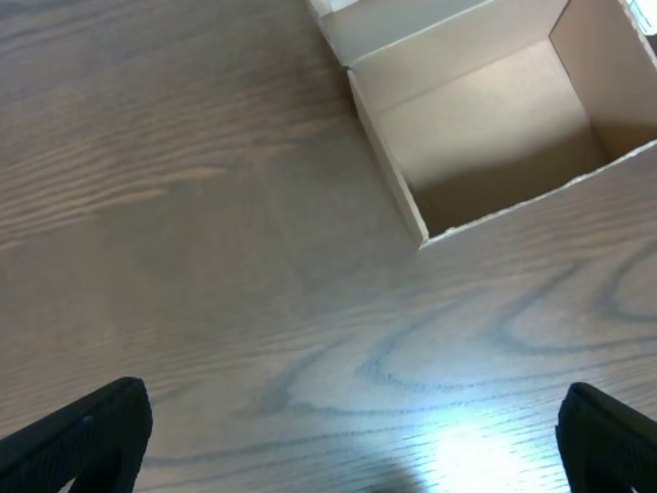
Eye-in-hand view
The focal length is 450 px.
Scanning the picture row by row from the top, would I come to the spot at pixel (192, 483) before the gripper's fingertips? no
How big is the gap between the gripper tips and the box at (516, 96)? 38.1 cm
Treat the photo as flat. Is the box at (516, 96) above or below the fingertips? above
